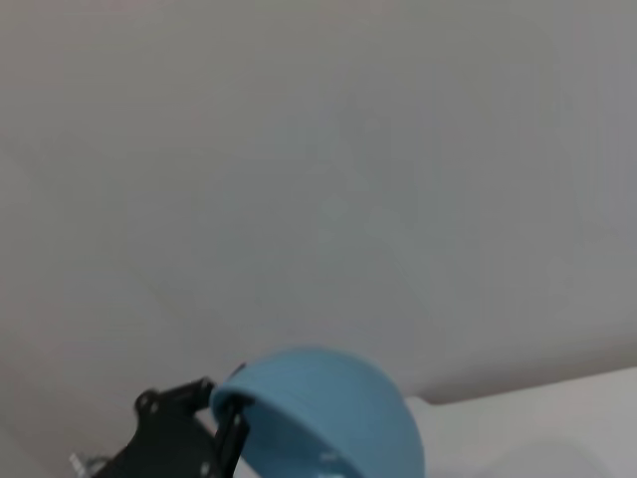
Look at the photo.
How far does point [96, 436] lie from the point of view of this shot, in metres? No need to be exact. approx. 1.16m
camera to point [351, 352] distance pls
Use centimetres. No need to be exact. approx. 69cm
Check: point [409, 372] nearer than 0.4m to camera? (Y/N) N
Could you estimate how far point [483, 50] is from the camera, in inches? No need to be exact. approx. 16in
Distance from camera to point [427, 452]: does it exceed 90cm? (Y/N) N
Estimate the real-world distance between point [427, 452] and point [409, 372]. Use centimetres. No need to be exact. approx. 10cm
